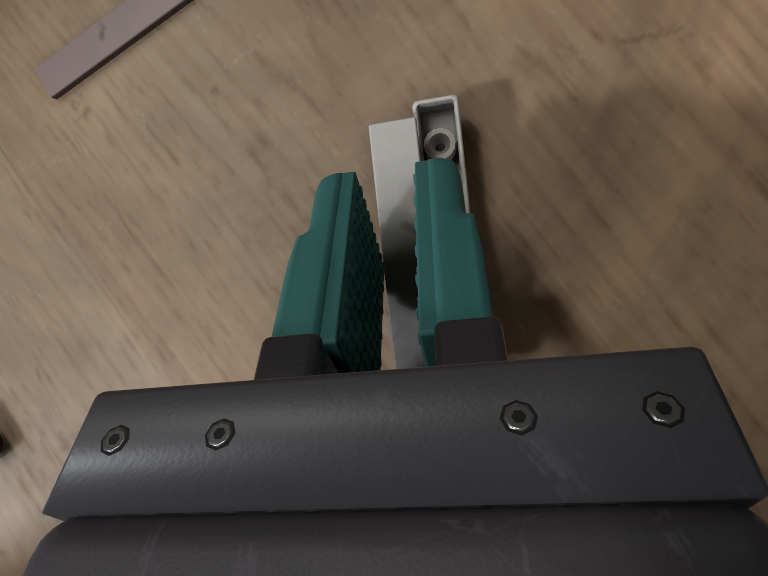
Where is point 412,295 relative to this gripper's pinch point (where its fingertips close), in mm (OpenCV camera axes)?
(5, 21, 12)

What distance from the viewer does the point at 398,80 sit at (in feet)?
0.550

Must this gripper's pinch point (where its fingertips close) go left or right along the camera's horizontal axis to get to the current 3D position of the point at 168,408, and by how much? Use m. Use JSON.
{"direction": "left", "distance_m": 0.038}

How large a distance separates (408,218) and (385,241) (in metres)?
0.010

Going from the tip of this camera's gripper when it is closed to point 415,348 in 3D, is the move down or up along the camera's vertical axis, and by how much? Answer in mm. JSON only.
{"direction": "down", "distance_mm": 38}

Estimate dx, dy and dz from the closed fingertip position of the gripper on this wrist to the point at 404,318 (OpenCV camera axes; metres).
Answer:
(0.002, 0.029, 0.012)

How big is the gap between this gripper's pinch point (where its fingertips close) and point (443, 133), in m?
0.040

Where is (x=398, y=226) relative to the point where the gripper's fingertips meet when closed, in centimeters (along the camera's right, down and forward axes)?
(0.1, 0.0, 1.2)

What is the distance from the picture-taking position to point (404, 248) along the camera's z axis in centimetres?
14.2

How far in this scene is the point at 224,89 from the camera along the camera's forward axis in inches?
7.07

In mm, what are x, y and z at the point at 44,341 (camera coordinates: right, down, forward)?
(-145, 23, 196)

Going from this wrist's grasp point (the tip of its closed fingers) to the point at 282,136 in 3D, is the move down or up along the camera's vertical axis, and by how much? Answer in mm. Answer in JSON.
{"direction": "up", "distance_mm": 39}

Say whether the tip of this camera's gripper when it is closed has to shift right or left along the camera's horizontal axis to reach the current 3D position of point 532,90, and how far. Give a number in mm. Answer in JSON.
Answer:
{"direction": "right", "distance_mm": 48}

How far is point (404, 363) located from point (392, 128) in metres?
0.073

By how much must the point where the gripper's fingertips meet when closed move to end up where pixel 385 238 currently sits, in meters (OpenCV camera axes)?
(-0.003, 0.004, 0.013)

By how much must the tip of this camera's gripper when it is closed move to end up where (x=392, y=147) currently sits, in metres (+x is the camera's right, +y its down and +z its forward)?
(-0.001, -0.024, 0.012)

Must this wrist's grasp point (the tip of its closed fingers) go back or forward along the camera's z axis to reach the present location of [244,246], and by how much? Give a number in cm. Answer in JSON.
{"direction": "forward", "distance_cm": 5.0}

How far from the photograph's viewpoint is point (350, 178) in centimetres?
11.5

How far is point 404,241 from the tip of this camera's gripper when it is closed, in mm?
13
